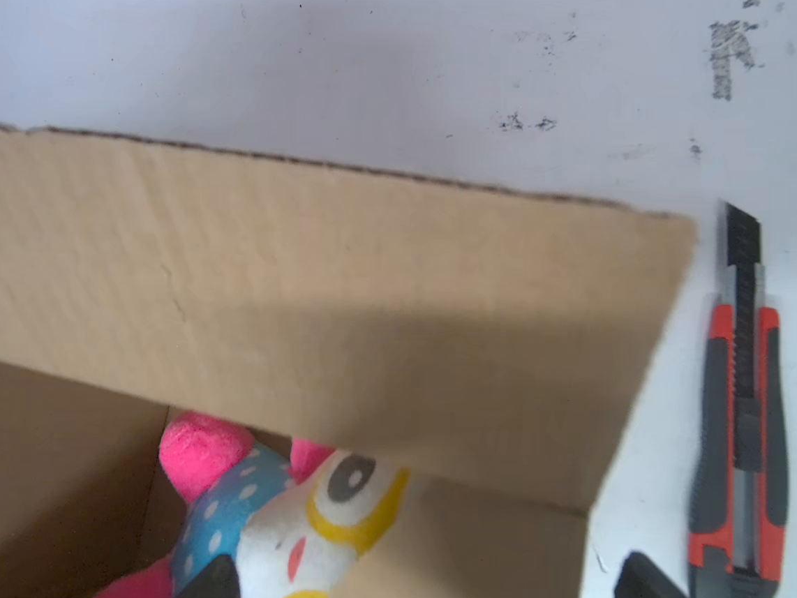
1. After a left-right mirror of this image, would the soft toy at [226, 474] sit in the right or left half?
right
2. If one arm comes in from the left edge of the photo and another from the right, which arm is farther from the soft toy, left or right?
right
